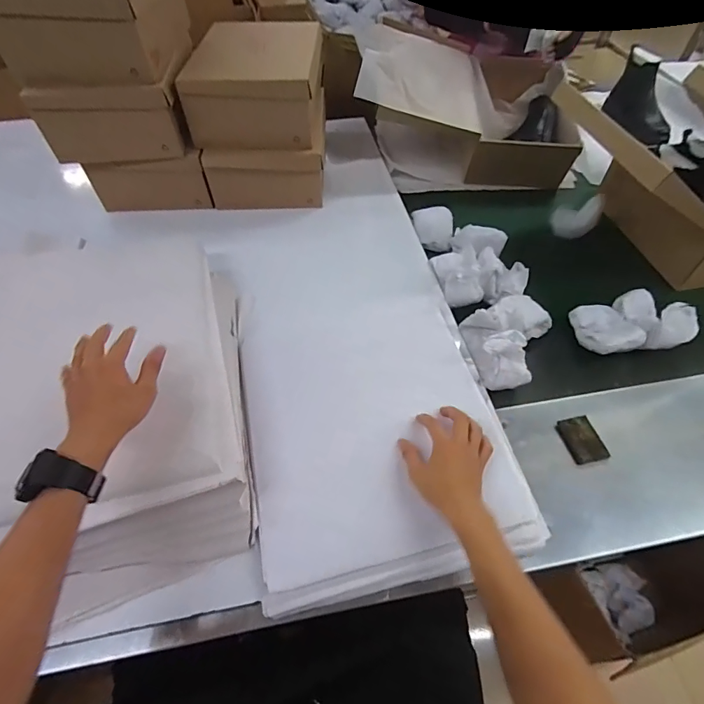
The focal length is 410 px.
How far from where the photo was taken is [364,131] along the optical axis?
1.209m

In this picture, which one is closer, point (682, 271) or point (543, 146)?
point (682, 271)

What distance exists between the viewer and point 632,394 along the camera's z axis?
2.197 ft

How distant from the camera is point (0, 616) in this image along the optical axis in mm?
297

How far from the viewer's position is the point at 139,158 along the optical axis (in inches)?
33.85

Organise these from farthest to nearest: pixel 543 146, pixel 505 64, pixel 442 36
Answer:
1. pixel 442 36
2. pixel 505 64
3. pixel 543 146

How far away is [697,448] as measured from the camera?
0.621 metres

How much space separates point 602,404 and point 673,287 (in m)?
0.442

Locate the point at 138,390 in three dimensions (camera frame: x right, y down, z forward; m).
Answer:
(-0.246, 0.044, 0.473)

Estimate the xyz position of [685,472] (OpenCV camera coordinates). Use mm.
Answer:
(492, 178, 606)

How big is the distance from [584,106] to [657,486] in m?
0.676

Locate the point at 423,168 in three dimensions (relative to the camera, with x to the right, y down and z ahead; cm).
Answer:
(19.7, -50.5, 112.9)

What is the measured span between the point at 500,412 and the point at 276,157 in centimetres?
68.6

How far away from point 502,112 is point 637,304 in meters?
0.730

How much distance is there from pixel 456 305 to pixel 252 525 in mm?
517

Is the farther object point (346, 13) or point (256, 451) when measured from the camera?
point (346, 13)

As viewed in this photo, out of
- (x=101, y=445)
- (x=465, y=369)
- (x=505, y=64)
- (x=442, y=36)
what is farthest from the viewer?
(x=442, y=36)

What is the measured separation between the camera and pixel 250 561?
517 millimetres

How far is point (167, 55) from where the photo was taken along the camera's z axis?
79.8 cm

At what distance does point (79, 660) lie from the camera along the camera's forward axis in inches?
19.01

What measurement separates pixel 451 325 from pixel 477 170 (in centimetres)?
53.0

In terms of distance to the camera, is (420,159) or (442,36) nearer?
(420,159)

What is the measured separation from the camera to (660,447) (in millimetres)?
627
